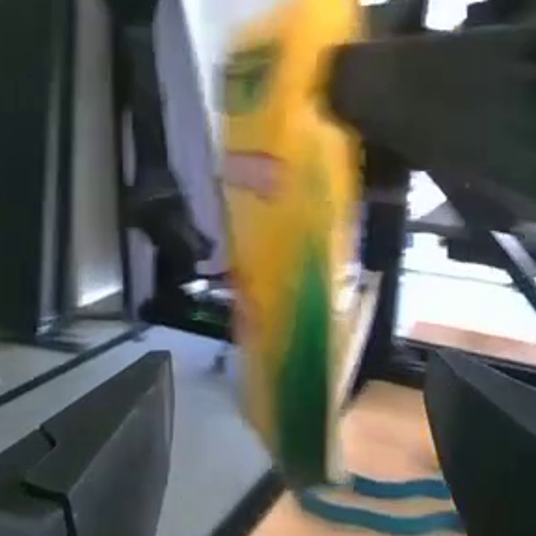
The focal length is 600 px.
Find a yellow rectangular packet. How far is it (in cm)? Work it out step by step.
Location: (293, 153)
Edge pixels: (230, 230), (353, 233)
Size in the image = sqrt((353 - 230)**2 + (233 - 230)**2) = 123 px
Real size ~ 2.4 cm
Depth = focal length * real size / size in the image = 600 * 2.4 / 123 = 11.7 cm
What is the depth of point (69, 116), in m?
2.47
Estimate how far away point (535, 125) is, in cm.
12.3
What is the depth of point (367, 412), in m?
0.53
